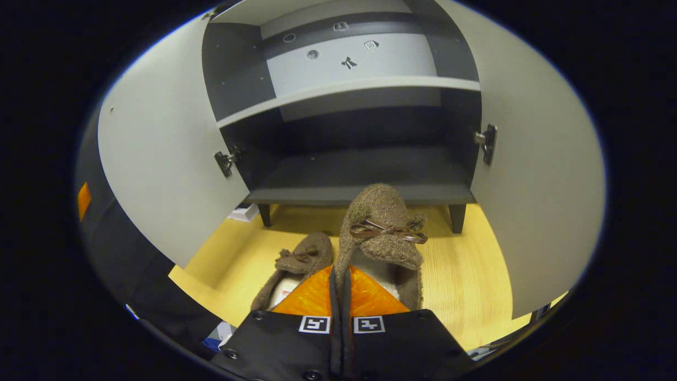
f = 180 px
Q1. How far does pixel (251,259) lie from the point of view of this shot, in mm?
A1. 322 millimetres.

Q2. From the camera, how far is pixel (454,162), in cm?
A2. 31.4 centimetres.

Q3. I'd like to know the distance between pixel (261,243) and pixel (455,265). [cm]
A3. 39.8 centimetres.

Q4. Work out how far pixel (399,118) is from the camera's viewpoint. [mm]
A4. 427 millimetres.

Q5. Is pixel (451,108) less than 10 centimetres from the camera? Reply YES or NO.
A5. NO.

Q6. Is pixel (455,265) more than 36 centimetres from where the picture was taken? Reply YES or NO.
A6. NO.

